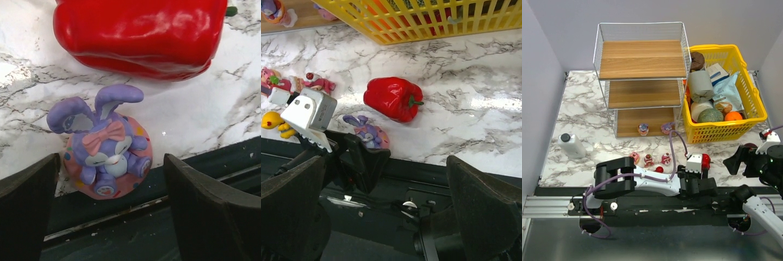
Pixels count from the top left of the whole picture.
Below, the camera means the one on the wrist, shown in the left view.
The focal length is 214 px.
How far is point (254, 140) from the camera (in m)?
0.196
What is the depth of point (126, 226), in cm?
17.7
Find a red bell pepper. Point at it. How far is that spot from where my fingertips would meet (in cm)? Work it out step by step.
Where the fingertips would meet: at (110, 160), depth ≈ 14.9 cm
Red bell pepper: at (140, 33), depth ≈ 9.5 cm
Forward = object depth - fingertip depth = 9.5 - 14.9 = -5.4 cm
Right of the fingertips ≈ 1.6 cm
Down from the fingertips ≈ -6.4 cm
Total distance = √(forward² + right² + down²) = √((-5.4)² + 1.6² + (-6.4)²) = 8.5 cm
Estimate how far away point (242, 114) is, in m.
0.185
